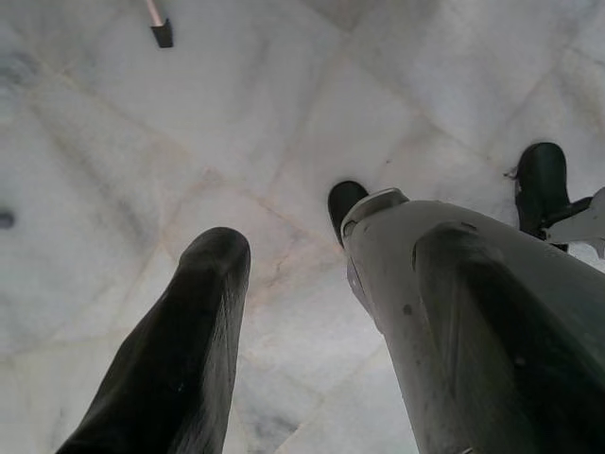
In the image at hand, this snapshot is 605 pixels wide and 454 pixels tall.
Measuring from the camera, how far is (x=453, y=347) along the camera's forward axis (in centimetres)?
8.0

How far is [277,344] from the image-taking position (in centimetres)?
63.6

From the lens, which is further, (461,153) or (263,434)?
(263,434)

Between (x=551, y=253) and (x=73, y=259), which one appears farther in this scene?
(x=73, y=259)

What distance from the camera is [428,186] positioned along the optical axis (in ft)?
1.93

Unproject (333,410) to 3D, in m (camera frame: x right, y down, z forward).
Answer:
(0.044, 0.301, 0.651)

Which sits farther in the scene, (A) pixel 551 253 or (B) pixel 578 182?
(B) pixel 578 182

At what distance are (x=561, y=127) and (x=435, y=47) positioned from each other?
8.79 inches

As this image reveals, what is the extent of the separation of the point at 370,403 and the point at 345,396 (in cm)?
4.3

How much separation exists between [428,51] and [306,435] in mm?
649

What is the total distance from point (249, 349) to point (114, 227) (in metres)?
0.29

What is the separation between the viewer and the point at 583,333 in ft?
0.31

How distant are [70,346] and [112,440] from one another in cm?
70.2

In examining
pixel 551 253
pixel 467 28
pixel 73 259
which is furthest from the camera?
pixel 73 259

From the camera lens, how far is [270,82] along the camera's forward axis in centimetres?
57.2

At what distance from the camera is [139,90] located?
57.7 cm

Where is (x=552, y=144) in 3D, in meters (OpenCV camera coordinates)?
(0.360, -0.130, 0.562)

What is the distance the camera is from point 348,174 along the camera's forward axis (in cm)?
58.9

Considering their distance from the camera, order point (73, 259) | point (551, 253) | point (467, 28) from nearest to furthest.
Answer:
1. point (551, 253)
2. point (467, 28)
3. point (73, 259)

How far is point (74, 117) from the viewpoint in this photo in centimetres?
58.6

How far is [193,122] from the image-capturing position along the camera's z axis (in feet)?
1.91

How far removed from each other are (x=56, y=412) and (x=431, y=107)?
2.667 feet

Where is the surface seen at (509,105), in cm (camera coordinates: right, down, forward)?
(30.0, -19.0, 57.0)
